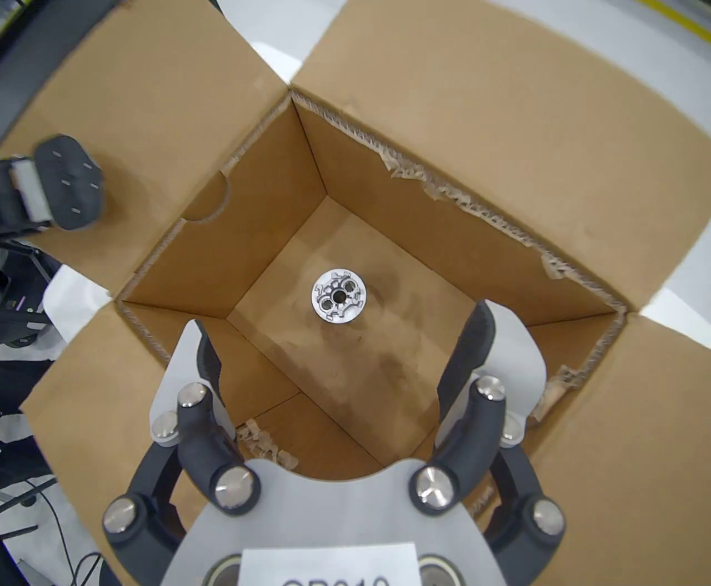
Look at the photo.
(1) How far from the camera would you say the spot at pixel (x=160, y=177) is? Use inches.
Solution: 8
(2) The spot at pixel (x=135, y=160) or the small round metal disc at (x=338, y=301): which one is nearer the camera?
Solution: spot at pixel (x=135, y=160)
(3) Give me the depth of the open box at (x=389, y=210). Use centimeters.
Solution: 27
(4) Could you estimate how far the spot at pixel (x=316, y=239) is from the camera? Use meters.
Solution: 0.36
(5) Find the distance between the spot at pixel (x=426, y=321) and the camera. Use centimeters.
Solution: 32
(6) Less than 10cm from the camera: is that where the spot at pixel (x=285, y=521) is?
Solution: Yep
